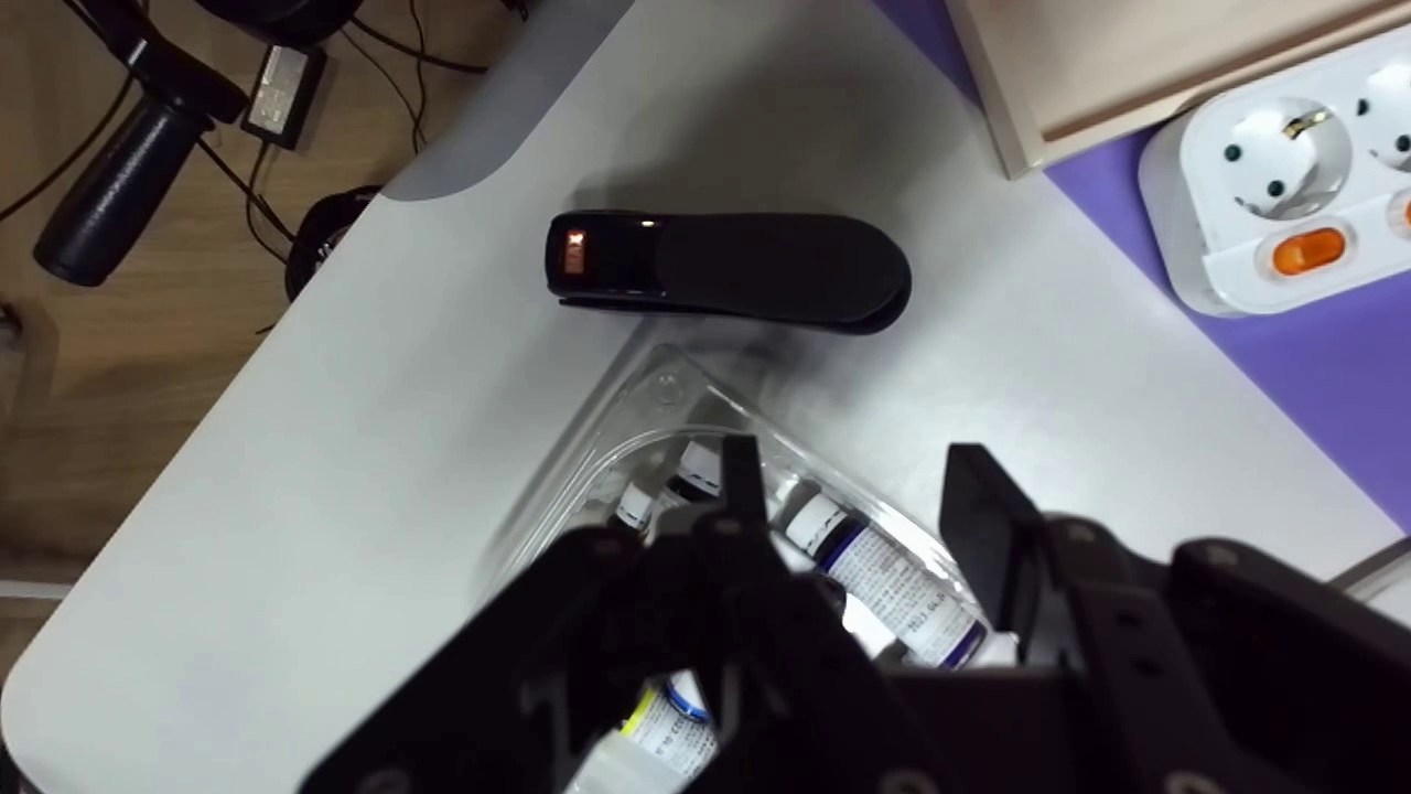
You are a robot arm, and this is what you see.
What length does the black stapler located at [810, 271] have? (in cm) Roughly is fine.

13

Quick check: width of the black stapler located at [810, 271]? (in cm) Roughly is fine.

3

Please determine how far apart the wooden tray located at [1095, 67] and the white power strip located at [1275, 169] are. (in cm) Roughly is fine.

7

